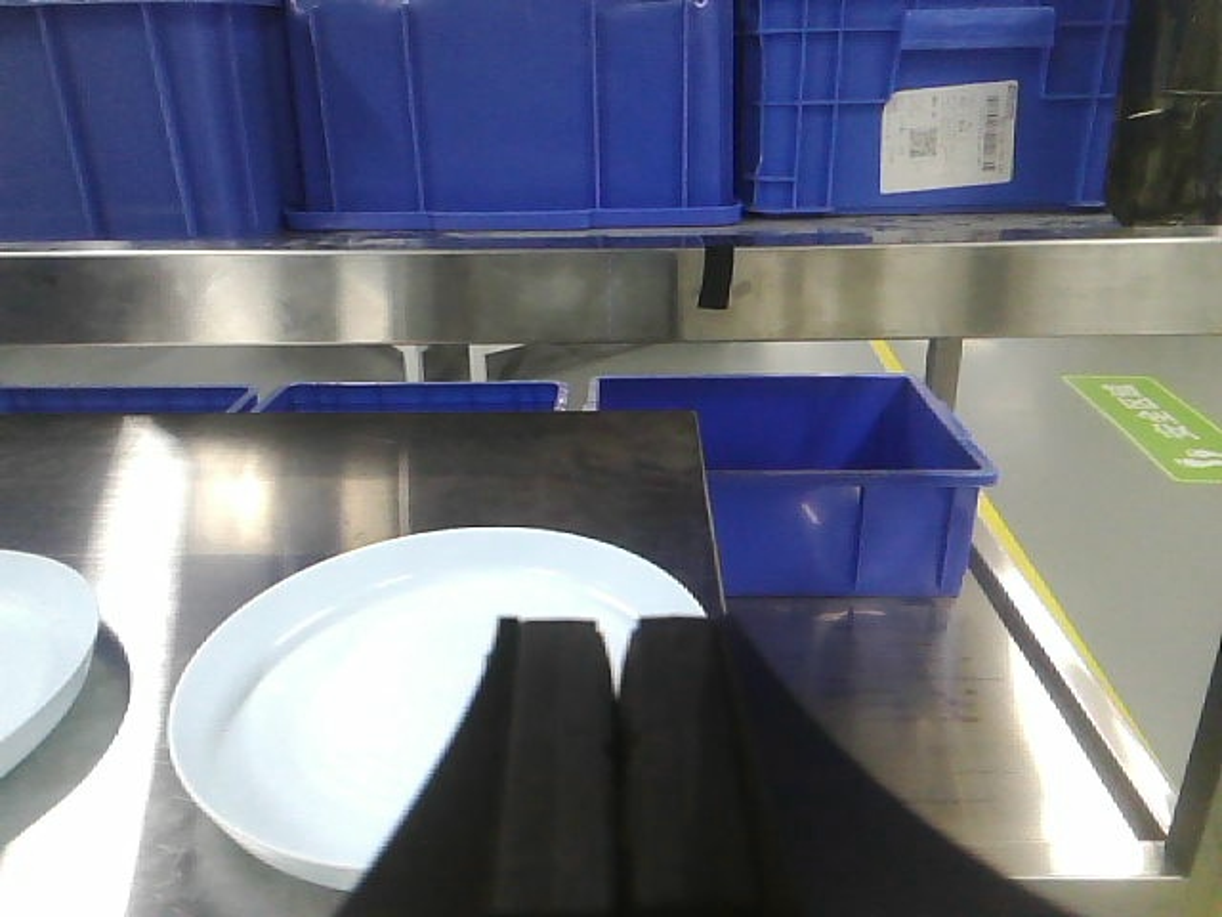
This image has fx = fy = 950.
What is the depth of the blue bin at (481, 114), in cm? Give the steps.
Actual span: about 33.0 cm
Edge pixels: (298, 114), (732, 114)
Span in the image = 732 - 298 = 434 px
Distance from the camera = focal length * actual span / span in the image = 950 * 33.0 / 434 = 72.2 cm
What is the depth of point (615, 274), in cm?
57.5
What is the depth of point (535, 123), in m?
0.724
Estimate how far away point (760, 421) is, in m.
1.432
